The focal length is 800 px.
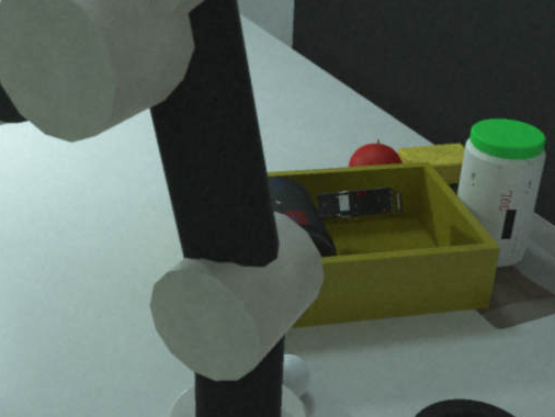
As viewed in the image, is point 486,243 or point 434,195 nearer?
point 486,243

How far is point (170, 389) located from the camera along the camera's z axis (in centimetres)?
72.4

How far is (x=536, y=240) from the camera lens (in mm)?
973

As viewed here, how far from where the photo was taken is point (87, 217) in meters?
0.98

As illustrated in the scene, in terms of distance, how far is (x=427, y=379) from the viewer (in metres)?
0.75

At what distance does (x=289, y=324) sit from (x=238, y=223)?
9.1cm

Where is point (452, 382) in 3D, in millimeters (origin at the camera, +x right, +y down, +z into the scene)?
(163, 162, 744)

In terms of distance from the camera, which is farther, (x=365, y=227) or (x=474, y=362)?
(x=365, y=227)

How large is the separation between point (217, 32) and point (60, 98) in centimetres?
10.2

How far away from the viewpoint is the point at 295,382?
695mm

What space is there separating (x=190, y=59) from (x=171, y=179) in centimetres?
8.5

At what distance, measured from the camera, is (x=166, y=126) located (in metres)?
0.51

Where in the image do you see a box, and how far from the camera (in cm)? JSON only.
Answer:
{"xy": [360, 204], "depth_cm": 83.2}

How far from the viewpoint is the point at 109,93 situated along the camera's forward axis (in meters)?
0.43

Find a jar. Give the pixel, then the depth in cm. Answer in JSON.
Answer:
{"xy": [502, 181], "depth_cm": 85.7}

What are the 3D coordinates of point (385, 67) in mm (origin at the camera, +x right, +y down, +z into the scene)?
(256, -334, 1902)

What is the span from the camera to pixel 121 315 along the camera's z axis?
81.7cm

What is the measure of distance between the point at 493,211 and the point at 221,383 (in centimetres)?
42.0
